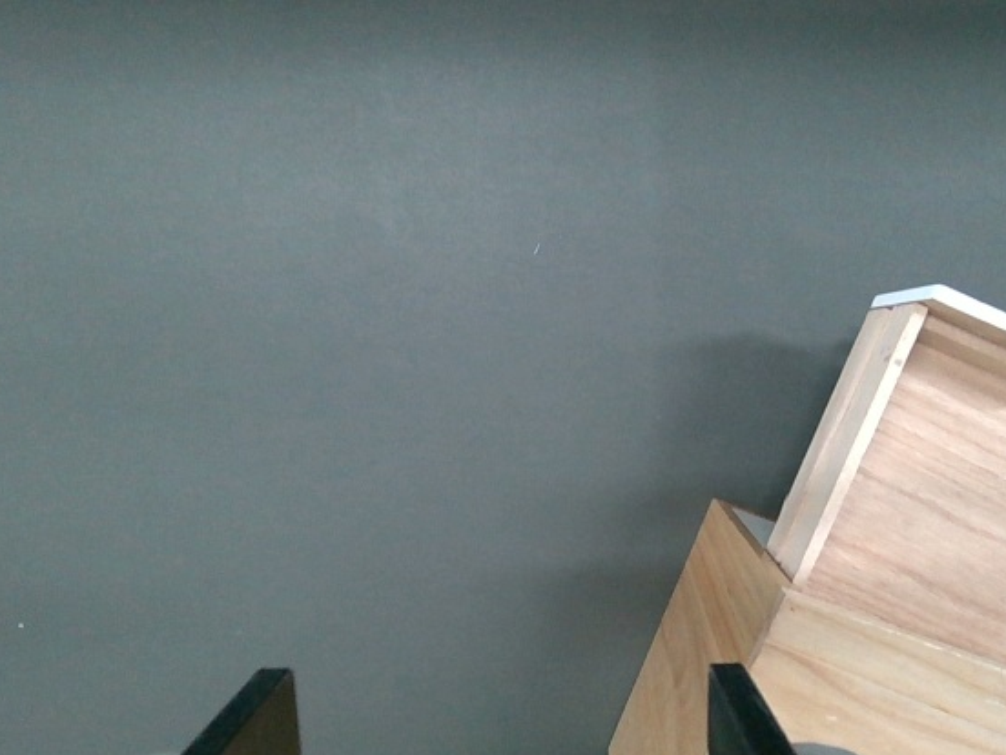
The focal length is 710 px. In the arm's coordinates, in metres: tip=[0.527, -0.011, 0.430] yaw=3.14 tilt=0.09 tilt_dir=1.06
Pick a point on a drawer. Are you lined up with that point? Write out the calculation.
Drawer: pixel (981, 475)
Where the gripper would land: (560, 434)
Offset right in the picture ≈ 0.291 m
Offset up in the picture ≈ -0.015 m
Picture right, in the arm's axes = (cos(yaw), sin(yaw)) = (cos(3.14), sin(3.14)) = (-1.000, 0.002)
Picture up, in the arm's axes = (-sin(yaw), cos(yaw)) = (-0.002, -1.000)
Move = offset right × picture right + offset up × picture up = 0.291 × (-1.000, 0.002) + (-0.015) × (-0.002, -1.000) = (-0.291, 0.016) m
New position = tip + move = (0.527, -0.011) + (-0.291, 0.016) = (0.236, 0.005) m
Distance to move = √((-0.291)² + 0.016²) = 0.291 m
Lined up (within 0.02 m)? 0.291 ≥ 0.02, so no
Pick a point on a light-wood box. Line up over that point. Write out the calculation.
Light-wood box: pixel (691, 732)
Where the gripper would land: (560, 434)
Offset right in the picture ≈ 0.088 m
Offset up in the picture ≈ -0.174 m
Picture right, in the arm's axes = (cos(yaw), sin(yaw)) = (cos(3.14), sin(3.14)) = (-1.000, 0.002)
Picture up, in the arm's axes = (-sin(yaw), cos(yaw)) = (-0.002, -1.000)
Move = offset right × picture right + offset up × picture up = 0.088 × (-1.000, 0.002) + (-0.174) × (-0.002, -1.000) = (-0.088, 0.174) m
New position = tip + move = (0.527, -0.011) + (-0.088, 0.174) = (0.439, 0.163) m
Distance to move = √((-0.088)² + 0.174²) = 0.195 m
Already lined up (within 0.02 m)? 0.195 ≥ 0.02, so no
